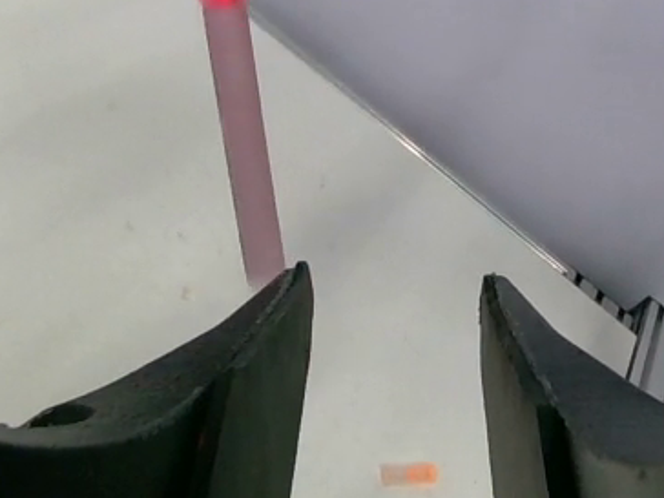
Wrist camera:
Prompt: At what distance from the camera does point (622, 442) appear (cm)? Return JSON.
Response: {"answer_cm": 6.5}

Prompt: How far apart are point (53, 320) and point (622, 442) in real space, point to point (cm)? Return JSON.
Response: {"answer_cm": 45.0}

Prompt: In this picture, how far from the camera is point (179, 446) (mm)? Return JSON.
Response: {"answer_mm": 72}

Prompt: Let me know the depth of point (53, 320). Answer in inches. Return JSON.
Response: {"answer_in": 18.4}

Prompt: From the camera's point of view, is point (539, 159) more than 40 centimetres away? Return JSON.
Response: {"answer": true}

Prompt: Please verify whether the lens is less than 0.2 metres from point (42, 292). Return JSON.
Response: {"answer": false}

